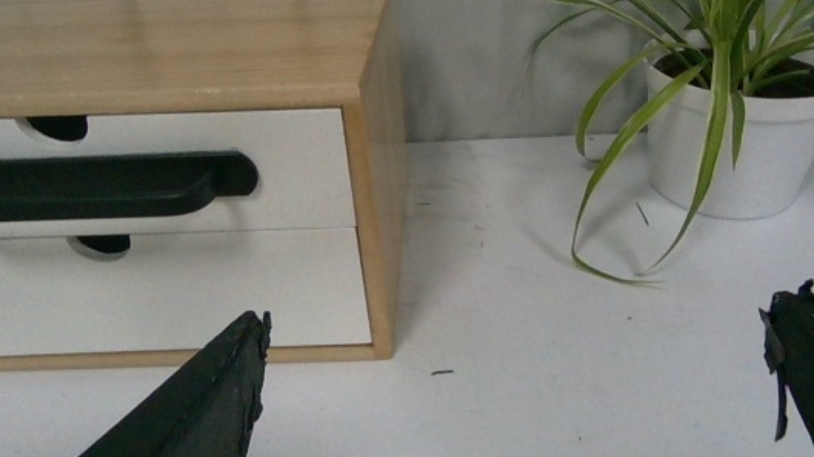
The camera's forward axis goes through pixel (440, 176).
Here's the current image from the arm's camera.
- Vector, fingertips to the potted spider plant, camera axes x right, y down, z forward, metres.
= (0.213, -0.062, 0.350)
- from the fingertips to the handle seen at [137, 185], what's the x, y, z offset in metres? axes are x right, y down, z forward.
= (-0.173, -0.018, 0.232)
